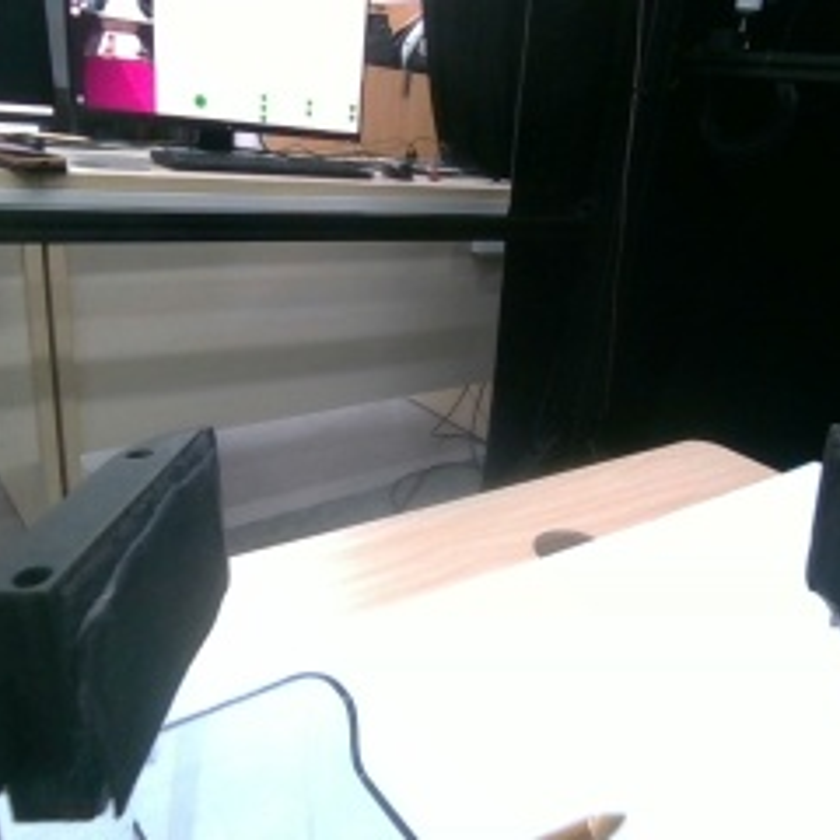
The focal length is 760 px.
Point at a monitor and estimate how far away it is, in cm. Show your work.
Position in the image: (218, 68)
Edges: (71, 75), (362, 75)
Size in the image = 362 - 71 = 291 px
Actual size ~ 60.4 cm
Distance = focal length * actual size / size in the image = 760 * 60.4 / 291 = 157.7 cm
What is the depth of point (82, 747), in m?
0.064
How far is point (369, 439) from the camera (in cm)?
208.9
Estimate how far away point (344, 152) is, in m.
2.101
